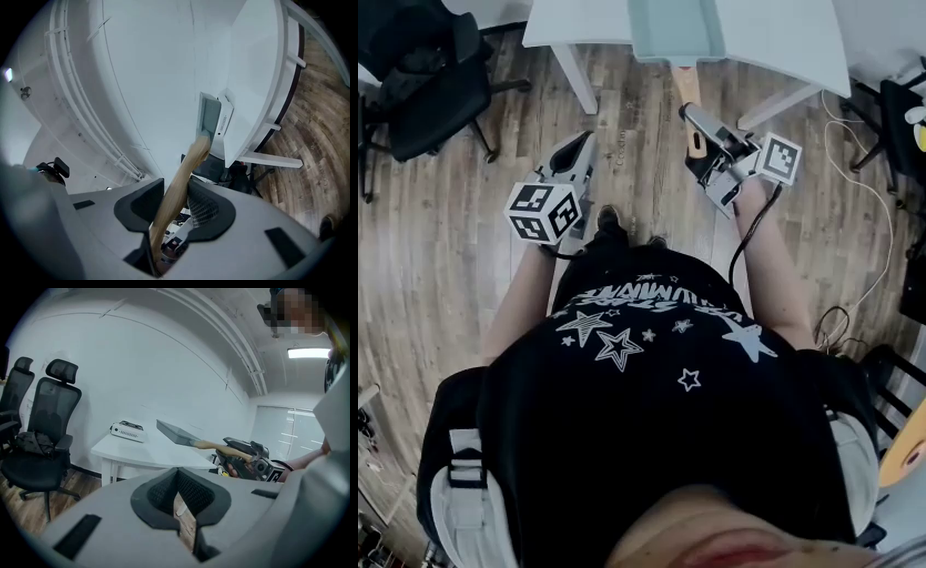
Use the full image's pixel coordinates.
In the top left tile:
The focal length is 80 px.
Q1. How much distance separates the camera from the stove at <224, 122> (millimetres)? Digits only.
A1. 547

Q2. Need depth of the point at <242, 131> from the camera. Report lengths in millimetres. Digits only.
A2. 329

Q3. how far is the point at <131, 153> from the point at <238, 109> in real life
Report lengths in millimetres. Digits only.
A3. 3286

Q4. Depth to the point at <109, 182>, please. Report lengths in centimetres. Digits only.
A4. 224.6

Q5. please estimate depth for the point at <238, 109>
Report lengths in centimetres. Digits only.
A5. 39.6

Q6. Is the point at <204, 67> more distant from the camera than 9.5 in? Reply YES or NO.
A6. YES

